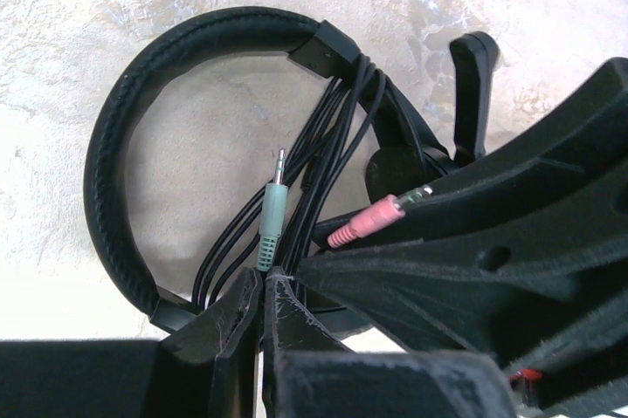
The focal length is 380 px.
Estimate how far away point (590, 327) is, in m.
0.087
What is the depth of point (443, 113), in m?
0.262
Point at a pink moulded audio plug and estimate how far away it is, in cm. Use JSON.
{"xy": [383, 213], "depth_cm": 14.0}
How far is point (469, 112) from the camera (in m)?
0.153
